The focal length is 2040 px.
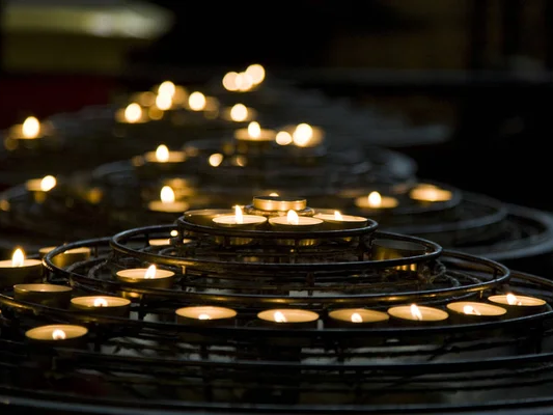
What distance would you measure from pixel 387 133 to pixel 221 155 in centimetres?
611

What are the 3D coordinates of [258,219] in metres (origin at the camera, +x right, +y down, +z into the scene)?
(-0.04, 0.03, 5.11)

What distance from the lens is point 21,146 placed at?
10.7 m

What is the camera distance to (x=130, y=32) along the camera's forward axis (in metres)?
17.2

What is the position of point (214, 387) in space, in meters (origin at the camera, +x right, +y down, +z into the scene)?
(-0.12, 0.34, 3.90)

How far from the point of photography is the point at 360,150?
11290 mm

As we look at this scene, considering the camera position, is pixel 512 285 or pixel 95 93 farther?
pixel 95 93

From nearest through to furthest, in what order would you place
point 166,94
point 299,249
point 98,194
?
point 299,249 → point 98,194 → point 166,94

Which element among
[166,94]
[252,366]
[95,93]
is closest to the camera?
[252,366]

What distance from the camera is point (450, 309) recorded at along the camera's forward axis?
14.9 ft

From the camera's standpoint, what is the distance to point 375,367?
3897mm

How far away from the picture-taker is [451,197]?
848cm

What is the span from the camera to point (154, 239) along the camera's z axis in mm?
6662

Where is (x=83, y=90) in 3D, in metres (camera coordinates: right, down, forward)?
(-1.58, -0.96, 16.74)

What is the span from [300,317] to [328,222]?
83 cm

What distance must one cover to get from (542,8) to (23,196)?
2155cm

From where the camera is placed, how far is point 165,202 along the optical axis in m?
7.50

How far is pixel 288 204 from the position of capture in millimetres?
5274

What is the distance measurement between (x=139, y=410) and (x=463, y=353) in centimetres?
118

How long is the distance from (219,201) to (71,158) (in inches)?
126

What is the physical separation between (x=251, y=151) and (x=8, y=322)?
403 centimetres

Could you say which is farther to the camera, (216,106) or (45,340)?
(216,106)
